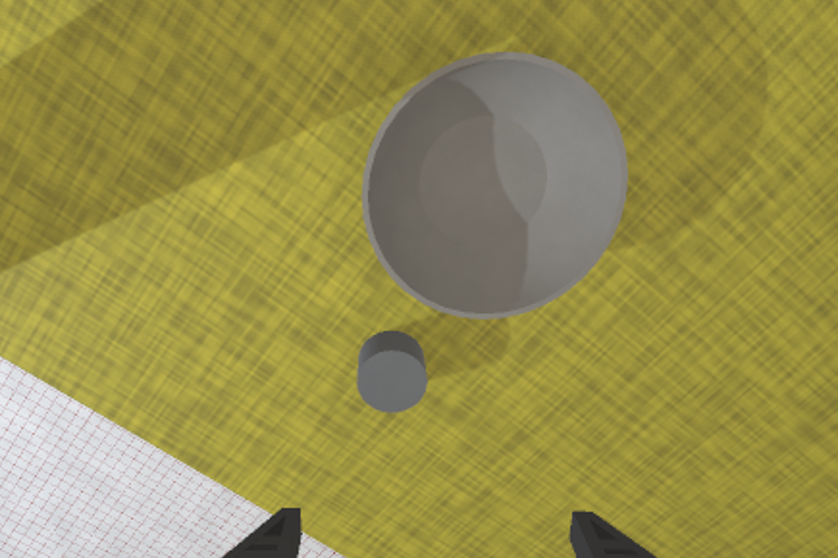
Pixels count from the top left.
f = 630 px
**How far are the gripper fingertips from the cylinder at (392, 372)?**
21.5 centimetres

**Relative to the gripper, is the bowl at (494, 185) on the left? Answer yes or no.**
No

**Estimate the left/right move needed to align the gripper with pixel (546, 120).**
6.6 centimetres to the right

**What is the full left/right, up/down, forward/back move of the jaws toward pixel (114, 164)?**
15.7 centimetres to the left, 5.0 centimetres up, 22.7 centimetres forward

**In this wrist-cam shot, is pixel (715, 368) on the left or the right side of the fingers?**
Right

